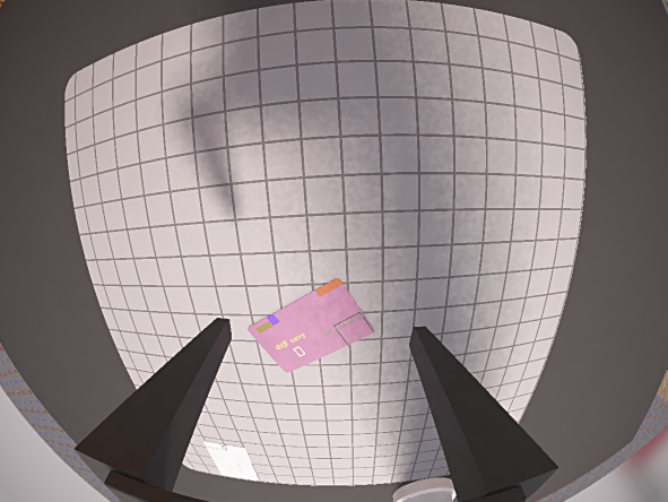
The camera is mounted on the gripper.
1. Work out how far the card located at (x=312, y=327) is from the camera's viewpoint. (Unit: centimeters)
around 22.1 cm
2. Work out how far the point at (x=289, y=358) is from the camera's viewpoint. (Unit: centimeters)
around 23.1 cm
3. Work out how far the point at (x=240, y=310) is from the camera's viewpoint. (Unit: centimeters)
around 21.9 cm
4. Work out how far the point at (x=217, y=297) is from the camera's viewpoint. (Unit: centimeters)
around 21.6 cm
